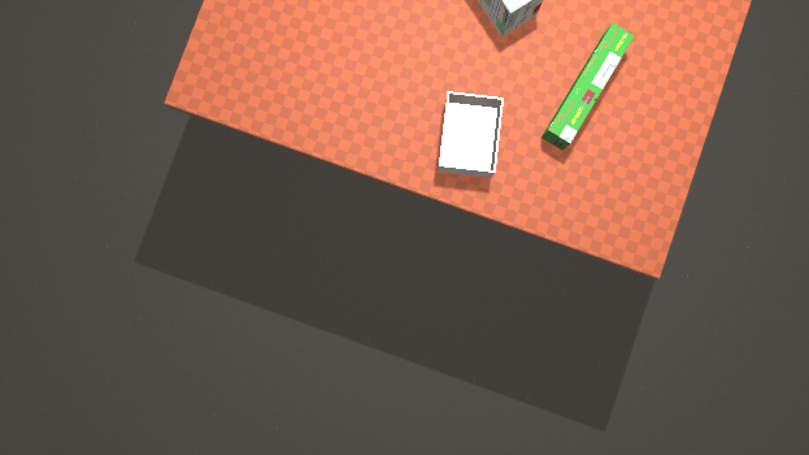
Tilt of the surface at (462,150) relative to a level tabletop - 0 deg
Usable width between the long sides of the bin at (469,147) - 83 mm
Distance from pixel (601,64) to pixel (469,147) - 244 mm
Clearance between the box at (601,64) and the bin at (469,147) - 74 mm
